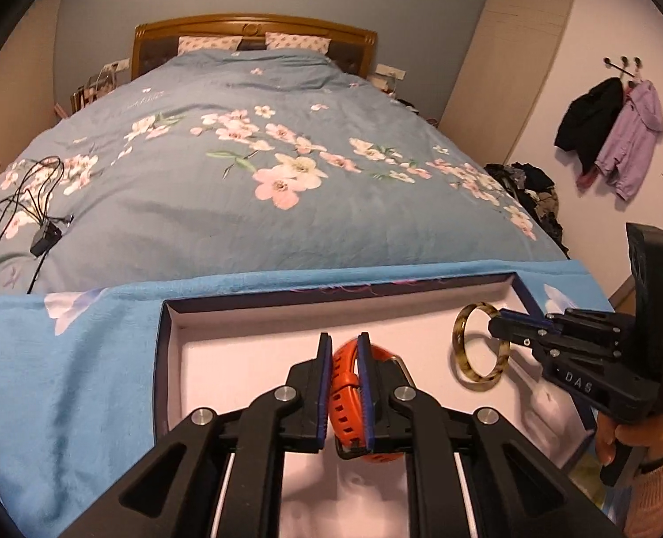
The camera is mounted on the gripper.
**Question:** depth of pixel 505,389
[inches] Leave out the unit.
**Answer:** 6.7

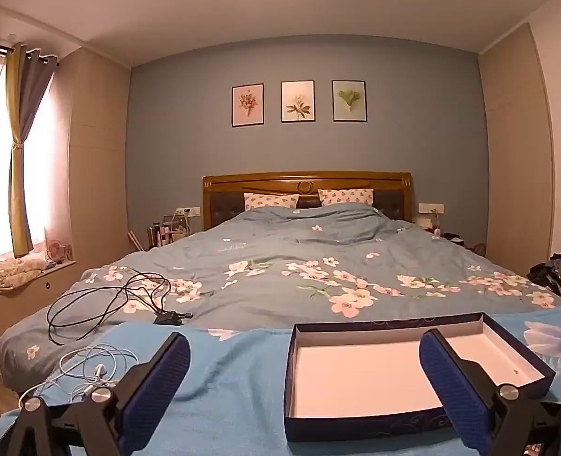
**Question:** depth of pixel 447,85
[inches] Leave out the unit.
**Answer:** 84.1

